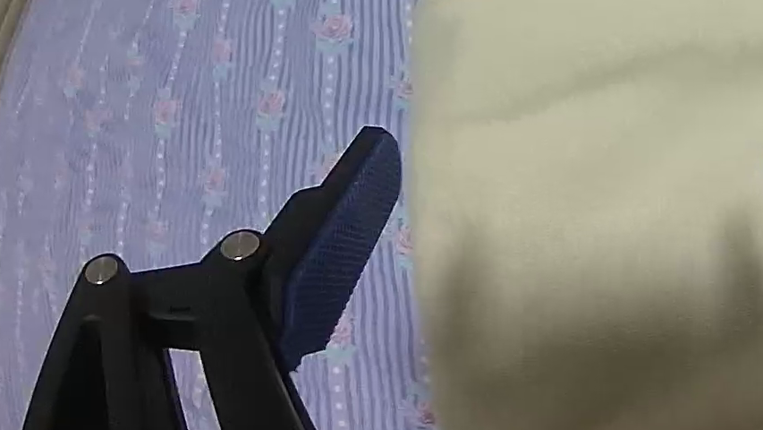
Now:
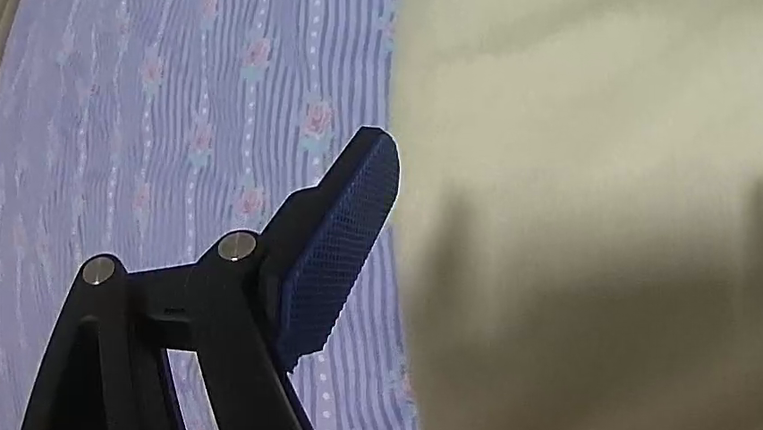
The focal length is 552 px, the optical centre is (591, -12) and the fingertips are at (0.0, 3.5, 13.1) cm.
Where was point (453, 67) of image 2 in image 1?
[468, 132]
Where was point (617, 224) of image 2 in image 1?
[615, 266]
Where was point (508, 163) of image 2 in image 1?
[518, 214]
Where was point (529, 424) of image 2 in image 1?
out of view
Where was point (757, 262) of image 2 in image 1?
[743, 299]
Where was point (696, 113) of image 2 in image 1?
[683, 170]
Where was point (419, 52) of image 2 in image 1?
[435, 117]
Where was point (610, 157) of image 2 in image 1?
[615, 212]
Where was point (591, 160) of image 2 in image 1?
[598, 215]
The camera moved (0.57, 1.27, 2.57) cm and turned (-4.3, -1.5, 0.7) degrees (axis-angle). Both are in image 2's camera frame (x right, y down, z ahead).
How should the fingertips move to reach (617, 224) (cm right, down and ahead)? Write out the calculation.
Match in image 1: (615, 266)
Lens distortion: significant, but it mostly cancels in the depth
With the camera's turn undone = (615, 266) rotated by (4.3, 1.5, -0.7) degrees = (631, 216)
Shift in x = 631 - 617 = 14 px
Pixels from centre = 631 - 591 = 40 px
Depth = (focal length · move right - pixels from centre · move ahead) / shift = (552 · 0.57 - 40 · 2.57) / 14 = (314.64 - 102.8) / 14 = 211.84 / 14 = 15.1 cm
Right of the camera ≈ 0.8 cm
Down from the camera ≈ 6.9 cm
Offset = (right, down, depth) - fingertips = (0.8, 6.9, 15.1) - (0.0, 3.5, 13.1) = (0.8, 3.4, 2.0) cm
Between the fingers? no
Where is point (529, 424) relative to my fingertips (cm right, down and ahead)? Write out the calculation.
Match in image 1: out of view, so can't triangulate
Estimated depth ≈ 12.6 cm
Right of the camera ≈ -1.8 cm
Down from the camera ≈ 13.0 cm
Offset = (right, down, depth) - fingertips = (-1.8, 13.0, 12.6) - (0.0, 3.5, 13.1) = (-1.8, 9.5, -0.5) cm
Between the fingers? no
